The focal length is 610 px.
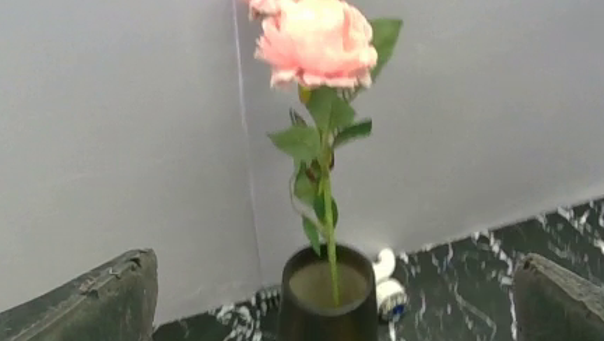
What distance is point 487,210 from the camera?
0.742 m

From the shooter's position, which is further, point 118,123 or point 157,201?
point 157,201

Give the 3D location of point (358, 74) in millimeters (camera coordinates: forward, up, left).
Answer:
(383, 60, -36)

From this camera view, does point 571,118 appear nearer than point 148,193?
No

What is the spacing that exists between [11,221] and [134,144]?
0.131m

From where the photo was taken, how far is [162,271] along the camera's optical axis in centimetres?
63.8

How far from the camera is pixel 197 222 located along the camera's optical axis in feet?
1.988

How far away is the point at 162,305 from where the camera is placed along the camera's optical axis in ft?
2.197

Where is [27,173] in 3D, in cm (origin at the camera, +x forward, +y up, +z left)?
(51.5, -0.3, 22.7)

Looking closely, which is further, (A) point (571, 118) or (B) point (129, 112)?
(A) point (571, 118)

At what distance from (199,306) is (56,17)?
369 mm

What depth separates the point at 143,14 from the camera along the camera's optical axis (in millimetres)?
456

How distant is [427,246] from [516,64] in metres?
0.257

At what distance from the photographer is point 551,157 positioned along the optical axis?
715mm

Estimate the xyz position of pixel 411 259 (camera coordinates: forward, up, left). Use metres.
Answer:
(0.733, -0.109, -0.136)

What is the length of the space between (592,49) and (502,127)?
0.122 meters

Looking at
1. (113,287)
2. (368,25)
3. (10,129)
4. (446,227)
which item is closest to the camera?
(113,287)

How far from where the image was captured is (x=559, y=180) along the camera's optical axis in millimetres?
752

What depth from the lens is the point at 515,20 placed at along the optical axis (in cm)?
56.3

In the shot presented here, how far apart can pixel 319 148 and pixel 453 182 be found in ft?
1.019

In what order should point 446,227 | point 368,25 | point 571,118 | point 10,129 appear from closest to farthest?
1. point 368,25
2. point 10,129
3. point 571,118
4. point 446,227

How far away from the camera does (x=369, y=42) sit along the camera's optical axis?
1.284ft

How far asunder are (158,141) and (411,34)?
241 mm
